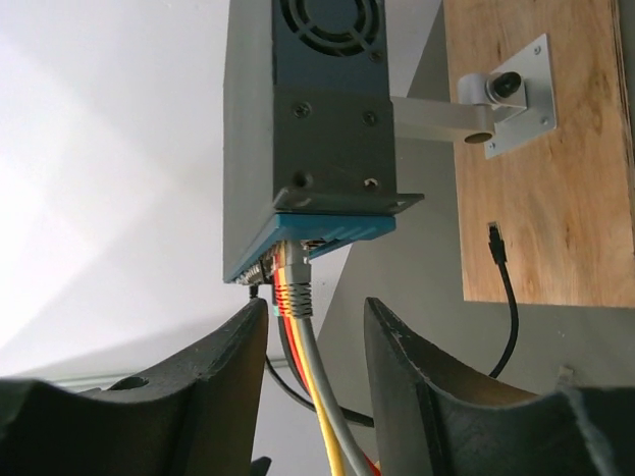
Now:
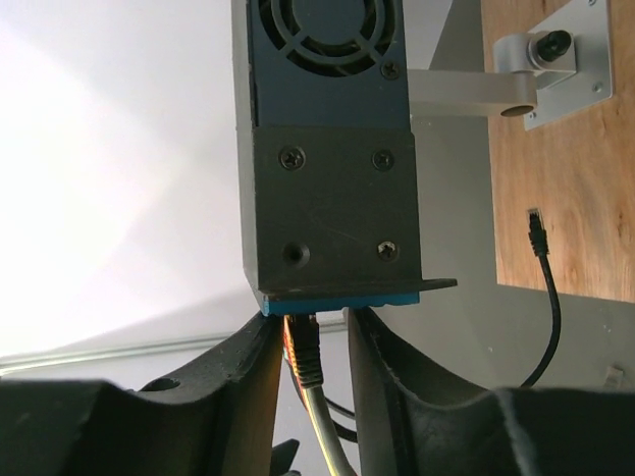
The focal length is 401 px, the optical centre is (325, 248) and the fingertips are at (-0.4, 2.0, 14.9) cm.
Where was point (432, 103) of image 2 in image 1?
[407, 125]
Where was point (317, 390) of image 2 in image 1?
[308, 324]
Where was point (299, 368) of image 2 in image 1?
[292, 301]
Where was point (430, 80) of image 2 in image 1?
[406, 106]
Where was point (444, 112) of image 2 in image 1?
[417, 135]
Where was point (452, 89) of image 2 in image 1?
[423, 114]
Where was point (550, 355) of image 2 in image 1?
[508, 354]
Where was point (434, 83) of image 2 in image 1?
[409, 108]
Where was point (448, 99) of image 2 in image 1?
[420, 123]
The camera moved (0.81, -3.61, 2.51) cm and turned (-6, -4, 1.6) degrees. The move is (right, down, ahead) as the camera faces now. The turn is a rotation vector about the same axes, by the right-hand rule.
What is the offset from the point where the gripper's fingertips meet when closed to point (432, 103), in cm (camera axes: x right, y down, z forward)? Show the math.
Match in image 1: (407, 125)
Lens distortion: small
Corrected for the turn = (407, 125) rotated by (6, 4, -1.6) degrees = (436, 72)
Parallax in y = 72 − 103 = -31 px
Pixels from centre = 72 − 248 = -176 px
Depth = (focal length × move down − pixels from centre × move ahead) ÷ parallax = (401 × (-3.61) − (-176) × 2.51) ÷ (-31) = (-1447.61 − (-441.76)) ÷ (-31) = -1005.85 ÷ (-31) = 32.4 cm
Right of the camera ≈ 8.7 cm
Down from the camera ≈ -11.8 cm
From the fingertips = (right, down, depth) − fingertips = (8.7, -11.8, 32.4) − (-0.4, 2.0, 14.9) = (9.1, -13.8, 17.5) cm
Between the fingers? no
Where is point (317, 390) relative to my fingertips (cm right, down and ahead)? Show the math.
Match in image 1: (308, 324)
Lens distortion: small
Corrected for the turn = (308, 324) rotated by (6, 4, -1.6) degrees = (338, 281)
Parallax in y = 281 − 390 = -109 px
Pixels from centre = 281 − 248 = 33 px
Depth = (focal length × move down − pixels from centre × move ahead) ÷ parallax = (401 × (-3.61) − 33 × 2.51) ÷ (-109) = (-1447.61 − 82.83) ÷ (-109) = -1530.44 ÷ (-109) = 14.0 cm
Right of the camera = (x − centre x) × depth ÷ focal length = (317 − 325) × 14.0 ÷ 401 = -0.3 cm
Down from the camera = (y − centre y) × depth ÷ focal length = (390 − 248) × 14.0 ÷ 401 = 5.0 cm
From the fingertips = (right, down, depth) − fingertips = (-0.3, 5.0, 14.0) − (-0.4, 2.0, 14.9) = (0.1, 3.0, -0.9) cm
Between the fingers? maybe
